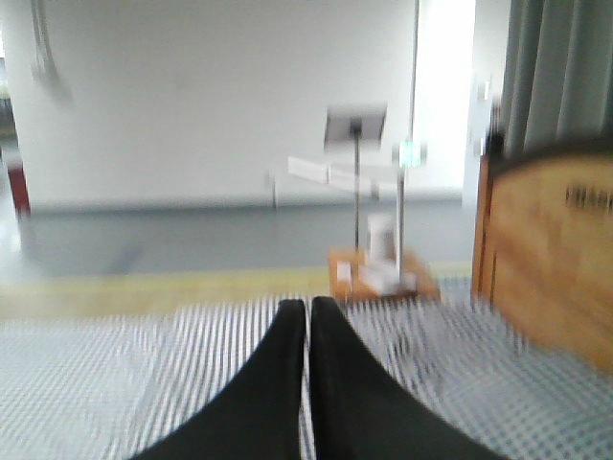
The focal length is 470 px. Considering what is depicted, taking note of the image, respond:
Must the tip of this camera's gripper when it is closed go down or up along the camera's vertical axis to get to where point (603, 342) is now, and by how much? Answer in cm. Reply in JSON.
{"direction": "down", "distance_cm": 22.6}

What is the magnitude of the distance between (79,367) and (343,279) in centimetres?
93.4

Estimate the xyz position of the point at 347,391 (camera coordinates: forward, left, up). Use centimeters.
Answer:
(7.5, -0.6, -2.8)

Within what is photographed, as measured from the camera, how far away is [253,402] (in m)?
0.071

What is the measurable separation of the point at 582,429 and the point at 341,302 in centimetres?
86.0

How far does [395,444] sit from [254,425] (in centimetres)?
1.9

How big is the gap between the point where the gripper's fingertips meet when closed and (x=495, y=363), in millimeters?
997

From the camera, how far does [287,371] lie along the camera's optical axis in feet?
0.265

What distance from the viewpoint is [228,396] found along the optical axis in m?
0.073

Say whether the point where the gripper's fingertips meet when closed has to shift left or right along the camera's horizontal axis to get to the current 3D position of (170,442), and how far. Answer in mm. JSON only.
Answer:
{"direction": "left", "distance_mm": 17}

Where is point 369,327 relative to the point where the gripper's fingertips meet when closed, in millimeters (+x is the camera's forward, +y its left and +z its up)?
(1269, -185, -301)

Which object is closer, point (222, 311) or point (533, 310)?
point (533, 310)

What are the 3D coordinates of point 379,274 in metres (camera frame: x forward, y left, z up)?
(1.832, -0.285, -0.233)

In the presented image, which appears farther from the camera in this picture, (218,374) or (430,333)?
(430,333)

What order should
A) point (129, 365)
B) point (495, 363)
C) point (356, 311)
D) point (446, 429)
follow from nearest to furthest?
point (446, 429), point (495, 363), point (129, 365), point (356, 311)

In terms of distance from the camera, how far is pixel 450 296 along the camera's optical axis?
155.5cm

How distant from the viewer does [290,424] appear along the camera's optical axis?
0.216 ft

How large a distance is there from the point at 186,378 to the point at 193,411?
137mm

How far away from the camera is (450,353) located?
1230mm

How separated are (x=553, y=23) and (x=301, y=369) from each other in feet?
4.771

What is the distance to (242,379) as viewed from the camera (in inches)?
3.09

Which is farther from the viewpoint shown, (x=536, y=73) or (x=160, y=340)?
(x=160, y=340)

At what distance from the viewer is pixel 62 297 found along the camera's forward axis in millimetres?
2865

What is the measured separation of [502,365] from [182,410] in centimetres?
68.1

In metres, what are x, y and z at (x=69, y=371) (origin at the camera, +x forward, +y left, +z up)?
(1.302, 0.648, -0.429)

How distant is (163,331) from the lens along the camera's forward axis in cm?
148.9

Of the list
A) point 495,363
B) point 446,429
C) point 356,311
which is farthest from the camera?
point 356,311
